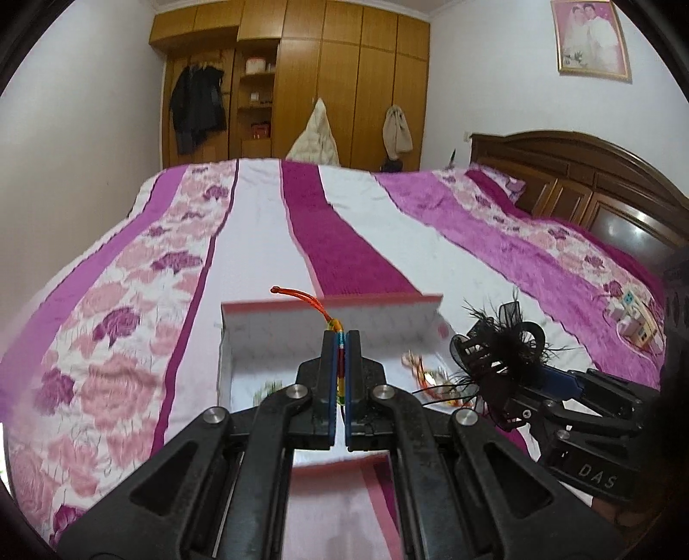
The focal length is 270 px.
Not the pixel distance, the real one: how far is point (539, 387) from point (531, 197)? 1.57 meters
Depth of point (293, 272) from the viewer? 0.50 meters
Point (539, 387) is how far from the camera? 0.11 meters
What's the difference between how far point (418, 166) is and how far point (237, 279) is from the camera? 2.22 meters
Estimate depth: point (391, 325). 0.34 meters
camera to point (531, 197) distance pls 1.20 meters
